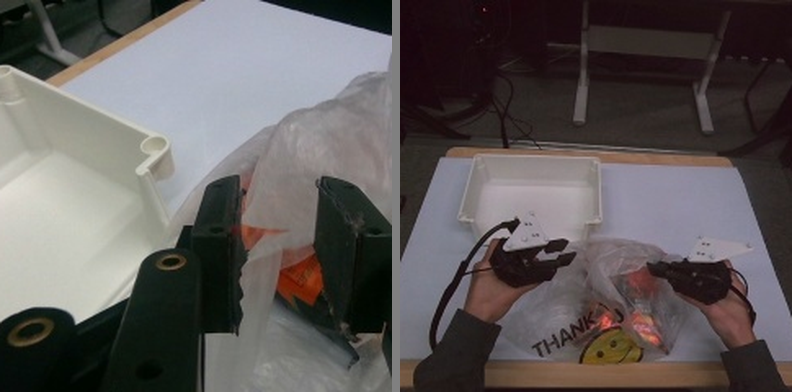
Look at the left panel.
Say how much deeper the smooth white box-shaped plastic tub near (7, 163) sits than the spot at (373, 315).
(A) 0.13 m (B) 0.28 m
-> B
At what distance from the camera does the spot at (89, 50) appear?
(A) 1.81 m (B) 1.11 m (C) 2.93 m
-> A
between the spot at (167, 147) and the spot at (40, 90) which is further from camera
(A) the spot at (40, 90) (B) the spot at (167, 147)
-> A
Tell me how far it is between the spot at (373, 315) and the spot at (250, 90).
(A) 0.67 m (B) 0.36 m
-> B
what depth is the spot at (265, 90) at
(A) 0.09 m (B) 0.85 m (C) 0.19 m (D) 0.40 m
-> D
